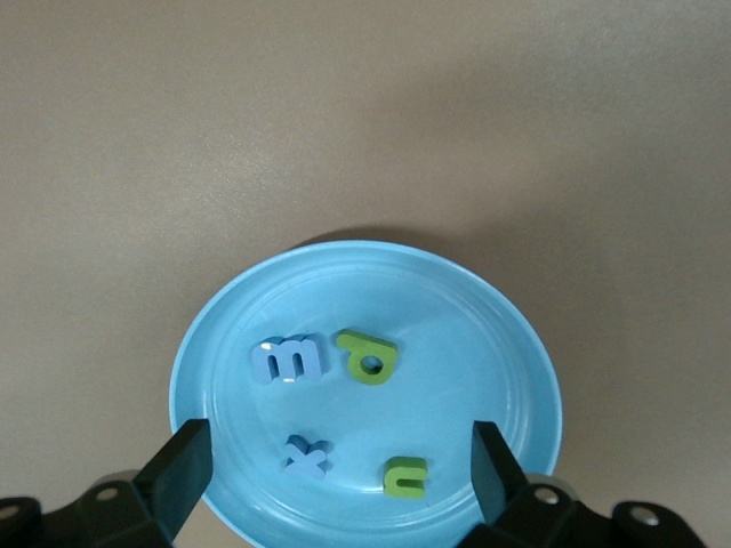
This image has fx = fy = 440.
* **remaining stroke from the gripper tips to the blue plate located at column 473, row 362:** 2.7 inches
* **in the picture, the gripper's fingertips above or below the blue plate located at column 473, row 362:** Below
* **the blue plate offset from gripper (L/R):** Right: 2.6 inches
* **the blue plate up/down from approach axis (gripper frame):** Up: 0.5 inches
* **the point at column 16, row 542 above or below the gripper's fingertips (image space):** Below
